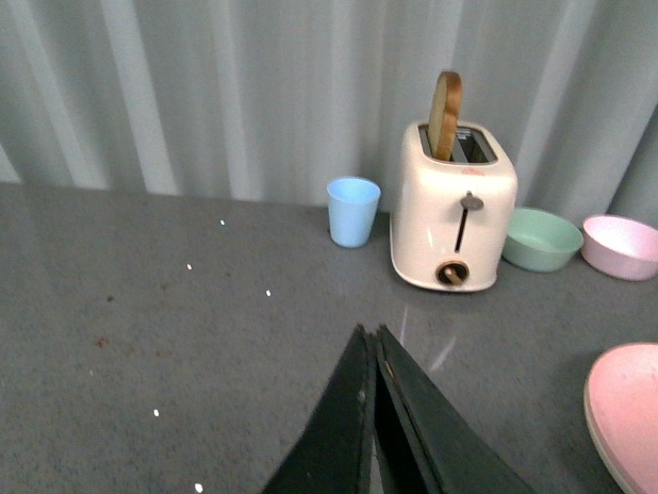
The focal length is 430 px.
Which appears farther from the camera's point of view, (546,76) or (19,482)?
(546,76)

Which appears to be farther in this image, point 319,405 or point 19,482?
point 19,482

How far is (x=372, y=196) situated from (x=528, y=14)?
324 millimetres

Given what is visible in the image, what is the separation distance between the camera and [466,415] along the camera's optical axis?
400 millimetres

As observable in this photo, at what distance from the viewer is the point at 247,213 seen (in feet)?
2.36

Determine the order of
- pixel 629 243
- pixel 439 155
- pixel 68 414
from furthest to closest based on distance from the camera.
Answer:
pixel 629 243
pixel 439 155
pixel 68 414

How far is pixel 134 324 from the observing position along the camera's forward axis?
0.48 metres

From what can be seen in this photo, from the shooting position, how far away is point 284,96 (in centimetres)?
66.8

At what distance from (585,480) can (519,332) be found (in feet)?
0.58

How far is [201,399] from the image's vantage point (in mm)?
403

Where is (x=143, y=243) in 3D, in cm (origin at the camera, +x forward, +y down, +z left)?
(62.9, -0.6, 27.7)

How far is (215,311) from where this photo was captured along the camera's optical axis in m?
0.51

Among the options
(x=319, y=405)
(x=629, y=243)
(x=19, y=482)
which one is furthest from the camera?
(x=629, y=243)

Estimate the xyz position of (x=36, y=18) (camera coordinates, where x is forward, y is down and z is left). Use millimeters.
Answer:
(600, -325, 416)

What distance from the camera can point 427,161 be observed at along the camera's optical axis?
50.0 centimetres

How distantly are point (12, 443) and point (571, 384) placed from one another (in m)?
0.53

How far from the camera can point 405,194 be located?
1.714 feet

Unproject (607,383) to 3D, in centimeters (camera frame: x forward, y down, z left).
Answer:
(41.2, 13.4, -27.2)

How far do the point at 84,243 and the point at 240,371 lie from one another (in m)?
0.35

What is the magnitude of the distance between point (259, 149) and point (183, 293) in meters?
0.29

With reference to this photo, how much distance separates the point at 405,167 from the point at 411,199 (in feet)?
0.19

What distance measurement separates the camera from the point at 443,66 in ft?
1.99

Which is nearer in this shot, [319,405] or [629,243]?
[319,405]
